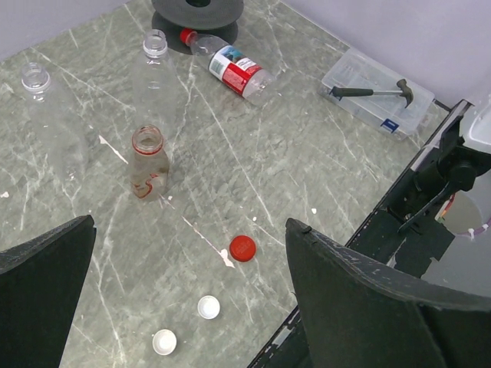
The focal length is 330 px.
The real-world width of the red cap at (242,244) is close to 1.6 inches.
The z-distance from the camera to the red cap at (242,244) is 20.1 inches.
